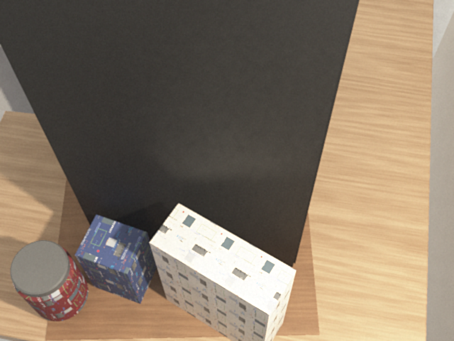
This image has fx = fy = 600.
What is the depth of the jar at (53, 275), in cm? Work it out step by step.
Actual size ≈ 7.7 cm
Opposite edges: (27, 302), (71, 258)
Size in the image = √((71 - 27)² + (302 - 258)²) = 62 px
Distance = focal length · actual size / size in the image = 600 · 7.7 / 62 = 74.5 cm
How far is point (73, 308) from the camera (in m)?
0.838
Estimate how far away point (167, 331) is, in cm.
85.0
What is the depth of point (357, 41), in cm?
111.3
